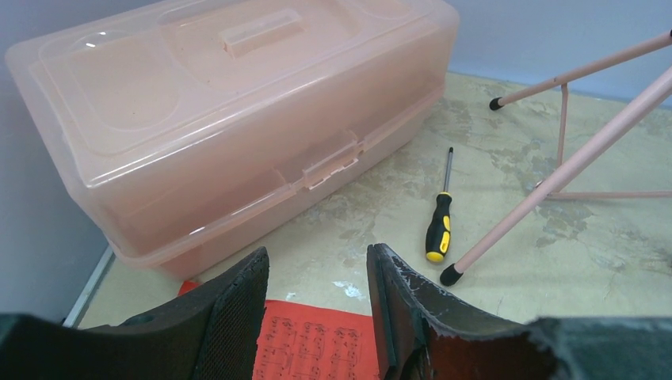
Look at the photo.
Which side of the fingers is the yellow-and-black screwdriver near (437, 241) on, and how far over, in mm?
It comes to 127 millimeters to the right.
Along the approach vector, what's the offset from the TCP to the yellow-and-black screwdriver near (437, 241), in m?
Estimated 0.158 meters.
